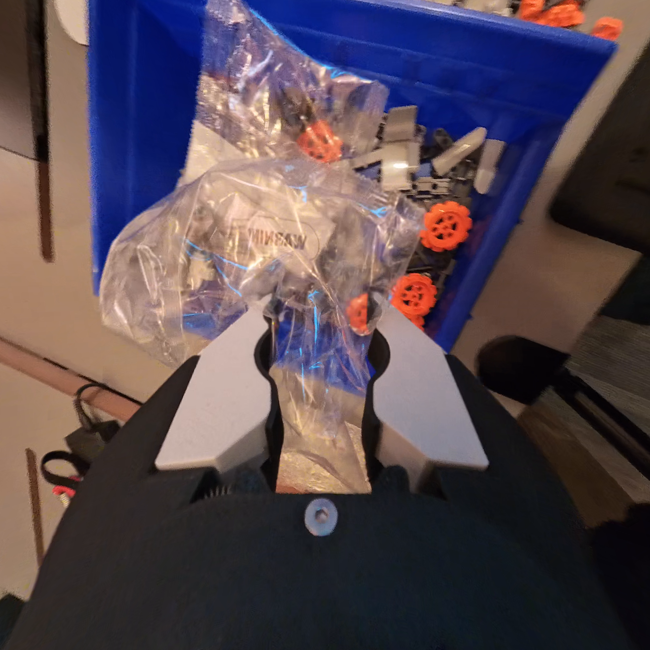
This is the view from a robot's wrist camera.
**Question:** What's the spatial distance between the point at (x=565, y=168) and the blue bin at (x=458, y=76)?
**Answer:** About 124mm, straight-line.

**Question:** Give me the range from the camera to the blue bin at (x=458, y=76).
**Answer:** 163mm.

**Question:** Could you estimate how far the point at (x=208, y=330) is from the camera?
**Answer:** 134mm from the camera.

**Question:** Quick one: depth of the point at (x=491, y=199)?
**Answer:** 211mm.

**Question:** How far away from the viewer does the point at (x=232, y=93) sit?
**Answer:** Approximately 150mm.

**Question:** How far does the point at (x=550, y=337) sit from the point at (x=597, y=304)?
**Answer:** Around 43mm.

